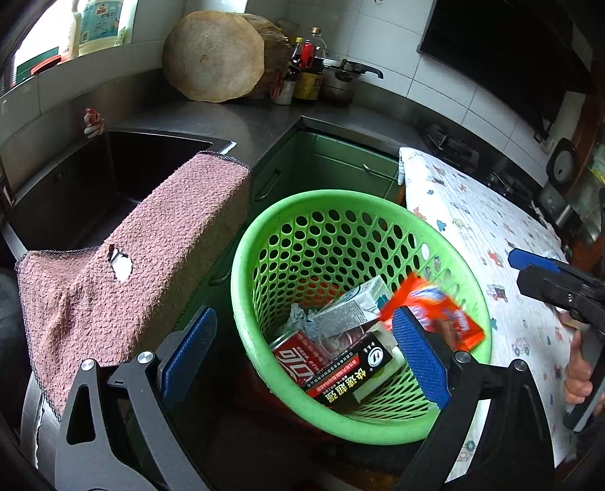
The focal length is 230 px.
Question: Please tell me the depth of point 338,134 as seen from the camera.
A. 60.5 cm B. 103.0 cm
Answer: A. 60.5 cm

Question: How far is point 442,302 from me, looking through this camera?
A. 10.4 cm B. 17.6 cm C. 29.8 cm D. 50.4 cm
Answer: B. 17.6 cm

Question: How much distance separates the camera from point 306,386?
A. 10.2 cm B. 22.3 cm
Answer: B. 22.3 cm

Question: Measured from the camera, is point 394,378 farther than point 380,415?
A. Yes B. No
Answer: A. Yes

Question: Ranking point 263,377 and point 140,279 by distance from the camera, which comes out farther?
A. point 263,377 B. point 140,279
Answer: B. point 140,279

